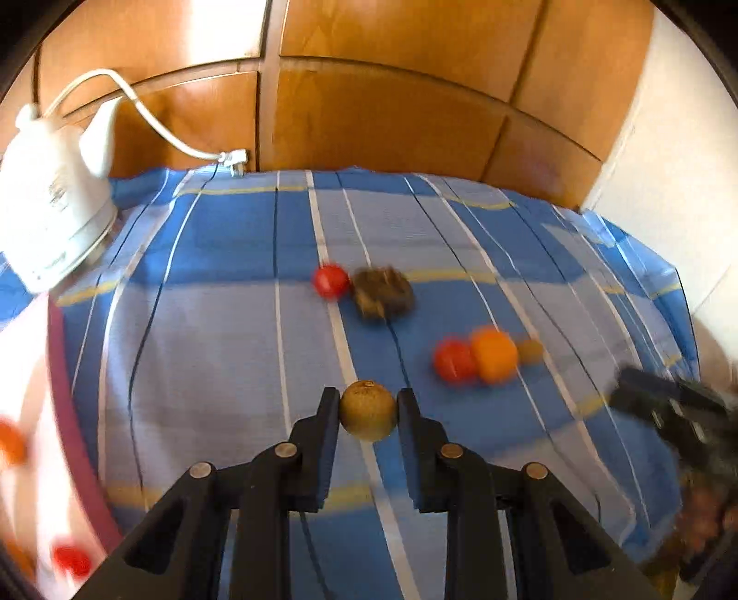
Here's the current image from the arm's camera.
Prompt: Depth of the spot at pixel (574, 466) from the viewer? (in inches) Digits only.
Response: 5.7

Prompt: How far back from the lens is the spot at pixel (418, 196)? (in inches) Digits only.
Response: 13.4

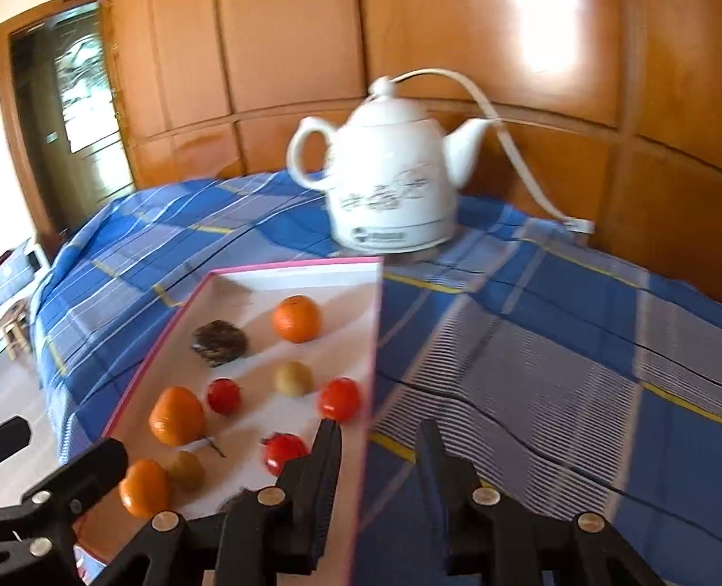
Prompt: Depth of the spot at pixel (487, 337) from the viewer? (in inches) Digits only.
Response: 10.6

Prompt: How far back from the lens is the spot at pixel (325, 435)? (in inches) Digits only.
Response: 4.0

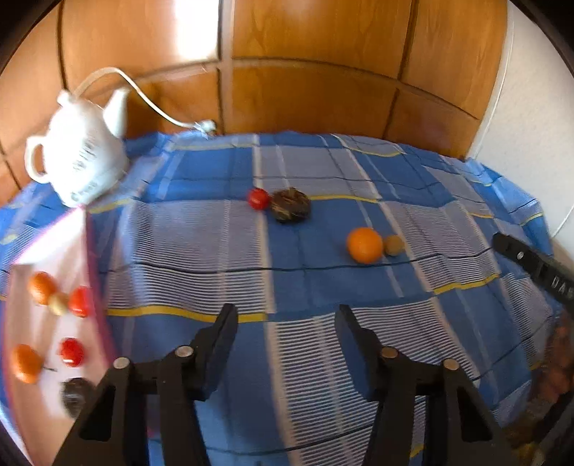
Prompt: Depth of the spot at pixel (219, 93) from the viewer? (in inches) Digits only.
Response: 14.6

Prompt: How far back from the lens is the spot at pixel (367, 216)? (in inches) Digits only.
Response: 10.9

